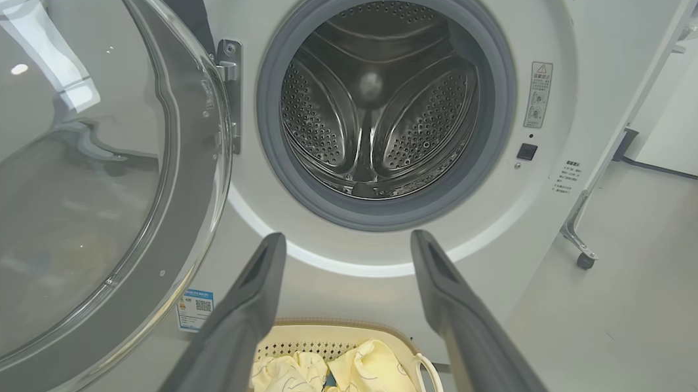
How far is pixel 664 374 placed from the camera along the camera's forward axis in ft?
2.10

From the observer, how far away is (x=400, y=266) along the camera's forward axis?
49.7 centimetres

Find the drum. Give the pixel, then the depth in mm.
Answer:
[382, 105], 639 mm

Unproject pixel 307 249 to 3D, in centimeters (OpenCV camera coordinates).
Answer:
(-6.0, 7.8, 47.5)

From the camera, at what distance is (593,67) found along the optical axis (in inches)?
13.17

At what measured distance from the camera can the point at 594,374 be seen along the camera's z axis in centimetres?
62.0

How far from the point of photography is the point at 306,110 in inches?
25.72

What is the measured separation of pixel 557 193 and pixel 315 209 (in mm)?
308

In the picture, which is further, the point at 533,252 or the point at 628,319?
the point at 628,319

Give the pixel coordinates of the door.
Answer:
[54,171]

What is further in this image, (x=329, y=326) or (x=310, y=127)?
(x=310, y=127)

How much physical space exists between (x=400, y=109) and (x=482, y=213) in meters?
0.29

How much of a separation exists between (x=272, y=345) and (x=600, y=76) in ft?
1.74

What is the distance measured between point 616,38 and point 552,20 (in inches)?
2.68

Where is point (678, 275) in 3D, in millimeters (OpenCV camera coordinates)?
(1024, 250, 986)

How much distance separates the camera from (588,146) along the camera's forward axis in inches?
14.77

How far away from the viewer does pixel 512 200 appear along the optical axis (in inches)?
16.83

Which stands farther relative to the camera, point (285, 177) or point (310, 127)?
point (310, 127)

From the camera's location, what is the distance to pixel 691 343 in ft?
2.39
